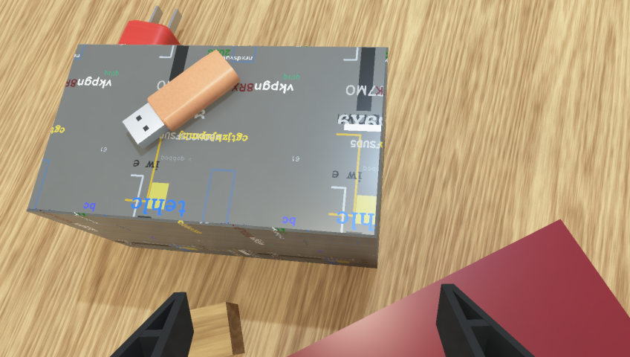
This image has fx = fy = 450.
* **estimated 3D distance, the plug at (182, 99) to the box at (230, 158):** 2.7 centimeters.
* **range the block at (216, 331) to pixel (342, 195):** 9.3 centimeters.
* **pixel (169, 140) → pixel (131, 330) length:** 11.1 centimeters.
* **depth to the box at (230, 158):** 16.0 centimeters.
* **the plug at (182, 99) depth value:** 16.1 centimeters.
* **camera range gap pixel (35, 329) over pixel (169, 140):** 6.2 centimeters.
